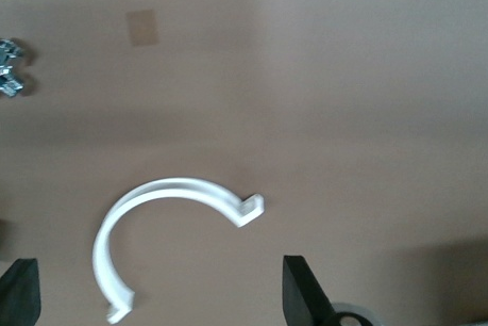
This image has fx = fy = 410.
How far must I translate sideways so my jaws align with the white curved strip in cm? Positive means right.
6.0
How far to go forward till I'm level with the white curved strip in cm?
22.2
